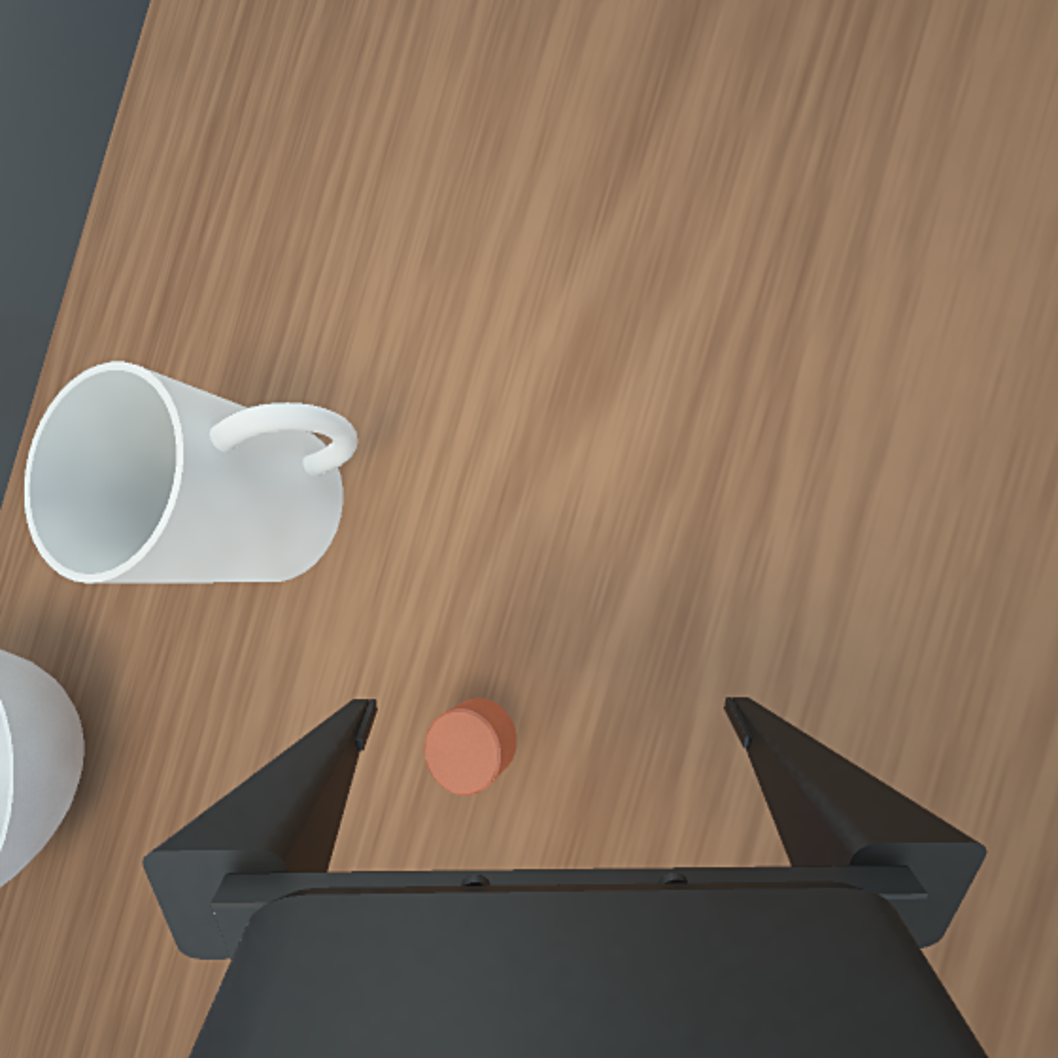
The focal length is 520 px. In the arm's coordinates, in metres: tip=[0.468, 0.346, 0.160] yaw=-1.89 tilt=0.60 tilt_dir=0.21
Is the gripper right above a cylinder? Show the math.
Cylinder: at (471, 747)
Where the gripper would land if it went straight down: (594, 666)
Offset right in the image ≈ -0.045 m
Offset up in the image ≈ -0.030 m
Image right, in the arm's axes = (cos(yaw), sin(yaw)) = (cos(-1.89), sin(-1.89)) = (-0.314, -0.949)
Image up, in the arm's axes = (-sin(yaw), cos(yaw)) = (0.949, -0.314)
Move = offset right × image right + offset up × image up = -0.045 × (-0.314, -0.949) + (-0.030) × (0.949, -0.314) = (-0.014, 0.052) m
Goal = tip + move = (0.468, 0.346) + (-0.014, 0.052) = (0.454, 0.398) m
Distance to move = √((-0.014)² + 0.052²) = 0.054 m
Lined up (within 0.02 m)? 0.054 ≥ 0.02, so no
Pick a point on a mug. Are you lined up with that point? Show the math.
Mug: at (216, 495)
Where the gripper would land if it went straight down: (594, 666)
Offset right in the image ≈ -0.126 m
Offset up in the image ≈ 0.066 m
Image right, in the arm's axes = (cos(yaw), sin(yaw)) = (cos(-1.89), sin(-1.89)) = (-0.314, -0.949)
Image up, in the arm's axes = (-sin(yaw), cos(yaw)) = (0.949, -0.314)
Move = offset right × image right + offset up × image up = -0.126 × (-0.314, -0.949) + 0.066 × (0.949, -0.314) = (0.102, 0.099) m
Goal = tip + move = (0.468, 0.346) + (0.102, 0.099) = (0.570, 0.445) m
Distance to move = √(0.102² + 0.099²) = 0.142 m
Lined up (within 0.02 m)? 0.142 ≥ 0.02, so no
